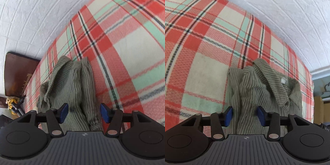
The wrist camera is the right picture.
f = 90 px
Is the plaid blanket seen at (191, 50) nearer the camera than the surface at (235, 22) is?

Yes.

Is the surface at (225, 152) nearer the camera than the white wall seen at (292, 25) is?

Yes.

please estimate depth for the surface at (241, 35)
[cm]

Approx. 25.1 cm.

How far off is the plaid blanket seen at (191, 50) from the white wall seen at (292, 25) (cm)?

Approx. 44.1 cm.

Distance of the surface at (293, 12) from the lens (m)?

Approx. 0.293 m.

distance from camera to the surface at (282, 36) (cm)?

Approx. 43.6 cm.

